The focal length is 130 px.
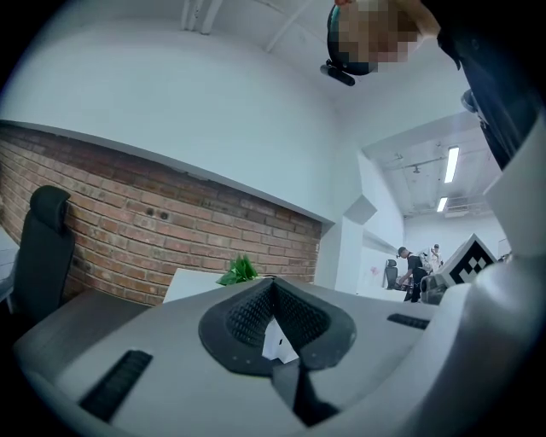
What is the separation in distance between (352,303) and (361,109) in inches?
72.14

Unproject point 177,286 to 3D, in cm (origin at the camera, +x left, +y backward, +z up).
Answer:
(26.2, -28.5, -19.3)

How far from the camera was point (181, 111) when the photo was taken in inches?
17.05

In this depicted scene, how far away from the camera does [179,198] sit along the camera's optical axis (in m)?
0.536

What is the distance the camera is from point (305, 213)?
84.2 centimetres

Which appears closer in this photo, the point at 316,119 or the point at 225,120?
the point at 225,120

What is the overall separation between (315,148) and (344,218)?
601 millimetres

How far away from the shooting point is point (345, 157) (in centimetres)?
98.9

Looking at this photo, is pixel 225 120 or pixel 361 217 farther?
pixel 361 217

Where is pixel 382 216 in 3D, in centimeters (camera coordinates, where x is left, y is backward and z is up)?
(-185.0, -178.5, 1.2)

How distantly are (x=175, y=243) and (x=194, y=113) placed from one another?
0.628 meters

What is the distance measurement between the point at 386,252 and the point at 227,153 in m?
3.620

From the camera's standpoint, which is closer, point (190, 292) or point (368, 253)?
point (190, 292)

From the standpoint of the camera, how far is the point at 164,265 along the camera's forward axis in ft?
1.530

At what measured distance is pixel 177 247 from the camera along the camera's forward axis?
510mm

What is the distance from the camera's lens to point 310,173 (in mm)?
847

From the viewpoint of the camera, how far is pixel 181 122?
17.18 inches
